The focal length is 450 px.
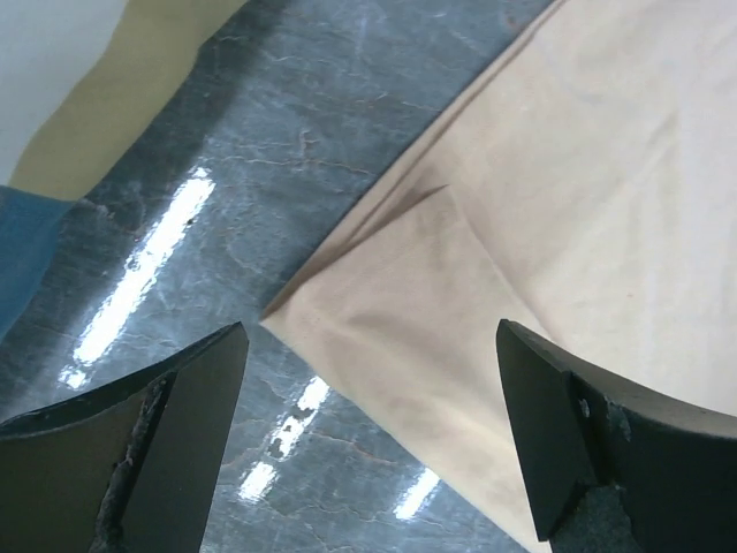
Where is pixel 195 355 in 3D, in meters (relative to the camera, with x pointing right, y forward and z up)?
(-0.044, 0.110, -0.019)

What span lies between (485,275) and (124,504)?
0.231m

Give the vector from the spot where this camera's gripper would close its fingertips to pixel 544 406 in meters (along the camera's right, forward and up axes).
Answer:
(0.042, -0.041, -0.012)

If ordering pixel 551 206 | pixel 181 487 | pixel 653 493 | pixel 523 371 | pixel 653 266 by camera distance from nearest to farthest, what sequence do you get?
1. pixel 653 493
2. pixel 181 487
3. pixel 523 371
4. pixel 551 206
5. pixel 653 266

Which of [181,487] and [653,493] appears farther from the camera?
[181,487]

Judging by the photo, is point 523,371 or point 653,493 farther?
point 523,371

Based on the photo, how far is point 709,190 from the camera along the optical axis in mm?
305

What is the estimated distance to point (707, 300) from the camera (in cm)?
32.2

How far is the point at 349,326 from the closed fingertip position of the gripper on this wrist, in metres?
0.113

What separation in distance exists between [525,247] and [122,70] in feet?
0.748

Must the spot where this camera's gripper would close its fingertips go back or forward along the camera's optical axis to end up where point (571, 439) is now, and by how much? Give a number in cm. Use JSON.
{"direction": "back", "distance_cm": 5.6}

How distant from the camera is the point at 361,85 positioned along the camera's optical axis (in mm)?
238

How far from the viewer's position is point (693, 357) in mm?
327

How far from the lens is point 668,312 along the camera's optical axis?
315 millimetres

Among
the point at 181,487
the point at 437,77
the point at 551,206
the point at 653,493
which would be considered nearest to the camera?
the point at 653,493

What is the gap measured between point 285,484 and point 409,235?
0.544 ft

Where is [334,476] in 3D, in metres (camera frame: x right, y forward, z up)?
(-0.025, 0.276, -0.122)

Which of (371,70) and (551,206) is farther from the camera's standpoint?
(551,206)

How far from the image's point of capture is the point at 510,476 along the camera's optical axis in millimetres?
303

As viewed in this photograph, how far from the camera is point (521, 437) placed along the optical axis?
126 mm

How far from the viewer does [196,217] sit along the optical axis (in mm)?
230

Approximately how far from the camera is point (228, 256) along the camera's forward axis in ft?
0.780

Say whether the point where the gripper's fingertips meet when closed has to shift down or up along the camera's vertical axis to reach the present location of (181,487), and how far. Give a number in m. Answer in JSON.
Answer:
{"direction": "down", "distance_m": 0.028}

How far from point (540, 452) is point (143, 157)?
0.704 feet

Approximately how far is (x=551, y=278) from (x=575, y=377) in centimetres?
20.5

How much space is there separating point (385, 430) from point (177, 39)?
0.228 m

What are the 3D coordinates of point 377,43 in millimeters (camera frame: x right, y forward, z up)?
(1, 236, 124)
